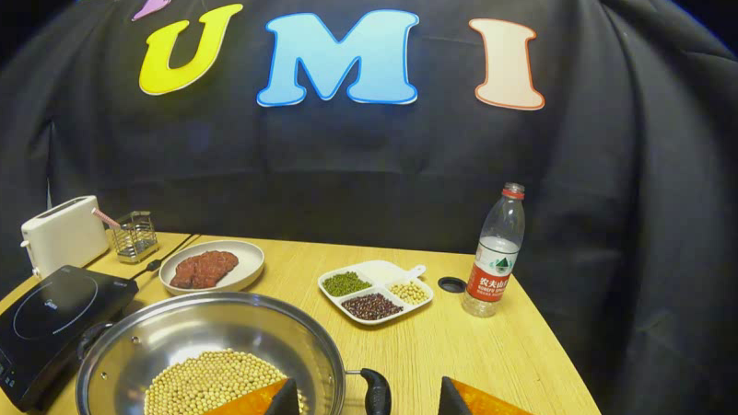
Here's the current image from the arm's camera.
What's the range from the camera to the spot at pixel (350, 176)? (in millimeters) The estimated depth of the spot at pixel (350, 176) from the camera is 659 millimeters.
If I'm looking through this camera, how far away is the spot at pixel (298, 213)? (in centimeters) From where the picture was taken, the spot at pixel (298, 213) is about 69.0 centimeters away.
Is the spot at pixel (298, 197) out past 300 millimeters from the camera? yep
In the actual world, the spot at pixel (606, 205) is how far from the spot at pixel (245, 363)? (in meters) Going straight from the spot at pixel (606, 205) to the spot at pixel (245, 363) covers 0.765 meters.
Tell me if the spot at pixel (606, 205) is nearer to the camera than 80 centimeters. yep
